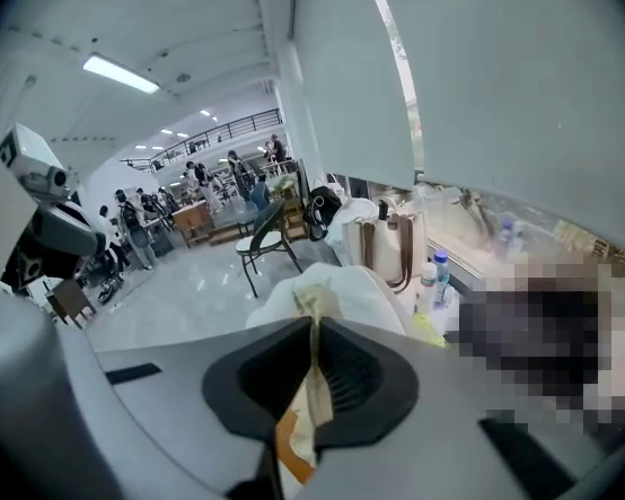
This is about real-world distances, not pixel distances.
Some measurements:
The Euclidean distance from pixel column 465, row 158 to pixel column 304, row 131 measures 1.98 m.
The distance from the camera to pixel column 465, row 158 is 0.28 m.
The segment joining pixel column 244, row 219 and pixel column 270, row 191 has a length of 0.52 m.
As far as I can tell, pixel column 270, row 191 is 2.11 m from the camera.
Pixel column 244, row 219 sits 2.21 m from the camera.
